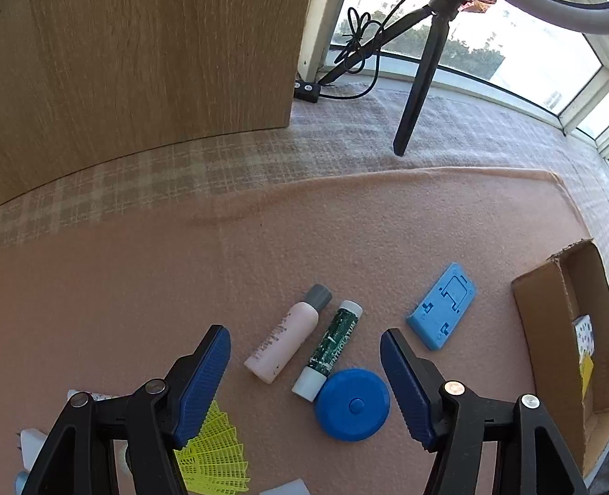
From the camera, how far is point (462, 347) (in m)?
0.201

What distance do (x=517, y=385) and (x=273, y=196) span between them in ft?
0.964

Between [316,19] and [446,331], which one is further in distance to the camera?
[316,19]

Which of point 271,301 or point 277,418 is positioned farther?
point 271,301

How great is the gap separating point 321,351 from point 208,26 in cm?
24.4

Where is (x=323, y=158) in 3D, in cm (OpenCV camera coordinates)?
(1.8, -8.5, 25.7)

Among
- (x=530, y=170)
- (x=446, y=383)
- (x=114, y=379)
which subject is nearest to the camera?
(x=446, y=383)

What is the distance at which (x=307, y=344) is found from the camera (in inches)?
7.13

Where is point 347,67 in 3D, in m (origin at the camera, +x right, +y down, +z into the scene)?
(0.051, -0.217, 0.285)

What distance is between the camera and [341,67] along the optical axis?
0.285m

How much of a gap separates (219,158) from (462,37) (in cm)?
47.1

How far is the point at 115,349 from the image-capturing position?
0.153m

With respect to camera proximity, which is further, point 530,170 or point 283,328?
point 530,170

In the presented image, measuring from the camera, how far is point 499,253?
253 mm

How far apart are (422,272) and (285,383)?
0.142 metres

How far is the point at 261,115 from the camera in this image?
23.9cm

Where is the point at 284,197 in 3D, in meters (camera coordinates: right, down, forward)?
(-0.016, -0.040, 0.225)

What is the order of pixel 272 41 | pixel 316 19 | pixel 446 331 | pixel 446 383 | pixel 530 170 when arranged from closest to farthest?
pixel 446 383 < pixel 272 41 < pixel 446 331 < pixel 316 19 < pixel 530 170

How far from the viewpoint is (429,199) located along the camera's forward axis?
0.850 ft

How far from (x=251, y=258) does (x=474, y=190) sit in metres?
0.264

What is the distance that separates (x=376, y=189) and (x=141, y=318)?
0.729 feet

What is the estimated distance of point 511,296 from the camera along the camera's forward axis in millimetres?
234

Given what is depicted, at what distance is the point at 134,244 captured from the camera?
18.6 centimetres
